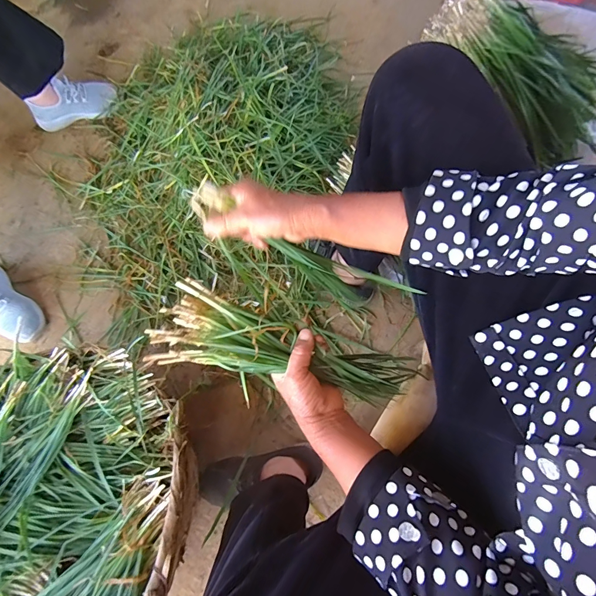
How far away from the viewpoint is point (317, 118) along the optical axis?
86.0cm

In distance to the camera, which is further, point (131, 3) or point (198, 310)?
point (131, 3)

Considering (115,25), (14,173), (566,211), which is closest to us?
(566,211)

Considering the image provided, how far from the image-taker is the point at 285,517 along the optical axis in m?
0.485

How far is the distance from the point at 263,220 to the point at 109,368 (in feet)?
1.372

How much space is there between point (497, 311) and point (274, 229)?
0.825 ft

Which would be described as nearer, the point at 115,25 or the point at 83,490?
the point at 83,490

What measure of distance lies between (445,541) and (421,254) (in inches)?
10.02

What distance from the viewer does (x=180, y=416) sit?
22.18 inches

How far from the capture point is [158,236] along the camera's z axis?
0.809m

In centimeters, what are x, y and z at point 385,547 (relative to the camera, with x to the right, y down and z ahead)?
(7.6, 21.8, 30.6)

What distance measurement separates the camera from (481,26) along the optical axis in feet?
2.151

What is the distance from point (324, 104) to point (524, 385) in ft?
2.642

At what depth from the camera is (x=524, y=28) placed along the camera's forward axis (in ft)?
2.201

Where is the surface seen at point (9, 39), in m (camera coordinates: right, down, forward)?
(-0.592, -0.531, 0.716)

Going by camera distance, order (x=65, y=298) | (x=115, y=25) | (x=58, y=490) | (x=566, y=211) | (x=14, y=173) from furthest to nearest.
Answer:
1. (x=115, y=25)
2. (x=14, y=173)
3. (x=65, y=298)
4. (x=58, y=490)
5. (x=566, y=211)

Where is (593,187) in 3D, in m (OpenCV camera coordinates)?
(0.214, -0.080, 0.252)

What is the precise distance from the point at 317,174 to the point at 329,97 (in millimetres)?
225

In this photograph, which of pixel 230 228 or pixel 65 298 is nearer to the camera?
pixel 230 228

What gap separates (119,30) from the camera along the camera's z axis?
0.998m

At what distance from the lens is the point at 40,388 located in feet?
1.882

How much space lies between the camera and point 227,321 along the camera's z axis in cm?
41.5

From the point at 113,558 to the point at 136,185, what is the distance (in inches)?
28.60
